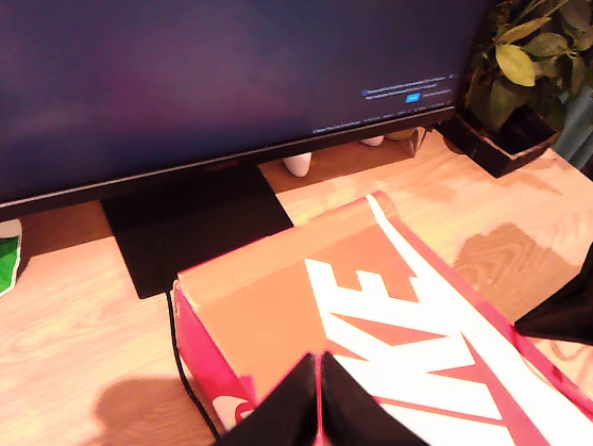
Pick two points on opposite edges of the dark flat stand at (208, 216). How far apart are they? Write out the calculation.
Actual size ≈ 18.5 cm
Endpoints: (121, 252), (272, 190)
Apparent size = √((272 − 121)² + (252 − 190)²) = 163 px
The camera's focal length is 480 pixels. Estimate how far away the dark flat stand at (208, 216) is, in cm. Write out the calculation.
Distance from the camera = focal length × actual size ÷ apparent size = 480 × 18.5 ÷ 163 = 54.5 cm
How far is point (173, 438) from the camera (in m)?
0.397
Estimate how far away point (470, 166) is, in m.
0.680
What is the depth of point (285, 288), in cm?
36.7
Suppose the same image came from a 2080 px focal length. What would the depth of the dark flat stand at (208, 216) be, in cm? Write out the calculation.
Distance from the camera = focal length × actual size ÷ apparent size = 2080 × 18.5 ÷ 163 = 236.1 cm
